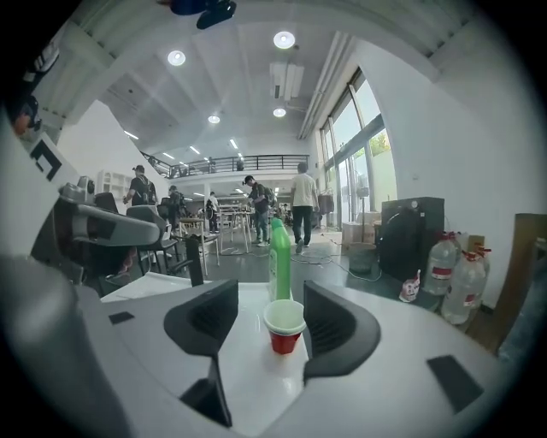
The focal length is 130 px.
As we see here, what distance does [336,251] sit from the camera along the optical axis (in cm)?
213.0

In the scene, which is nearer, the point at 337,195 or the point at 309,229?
the point at 309,229

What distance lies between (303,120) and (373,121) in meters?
3.938

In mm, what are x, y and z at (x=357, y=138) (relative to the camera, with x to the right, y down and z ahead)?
(2091, -1978, 2576)

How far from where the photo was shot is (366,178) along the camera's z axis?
2.655m

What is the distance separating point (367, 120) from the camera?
2.143 meters

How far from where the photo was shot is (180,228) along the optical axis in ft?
4.516

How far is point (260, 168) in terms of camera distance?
5897 mm

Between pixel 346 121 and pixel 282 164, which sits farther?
pixel 282 164

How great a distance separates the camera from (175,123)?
4451 mm

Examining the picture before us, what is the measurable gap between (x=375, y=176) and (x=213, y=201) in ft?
16.250

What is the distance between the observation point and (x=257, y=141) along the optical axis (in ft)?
18.956

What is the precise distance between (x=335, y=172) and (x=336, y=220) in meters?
1.615

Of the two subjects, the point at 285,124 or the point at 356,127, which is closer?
the point at 356,127

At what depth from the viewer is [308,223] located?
244.5 centimetres

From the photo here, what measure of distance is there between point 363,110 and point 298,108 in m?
2.915

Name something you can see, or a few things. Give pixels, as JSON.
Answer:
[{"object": "cup", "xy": [283, 326]}]

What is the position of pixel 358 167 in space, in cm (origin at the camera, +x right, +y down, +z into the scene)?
(221.2, -131.5, 288.3)
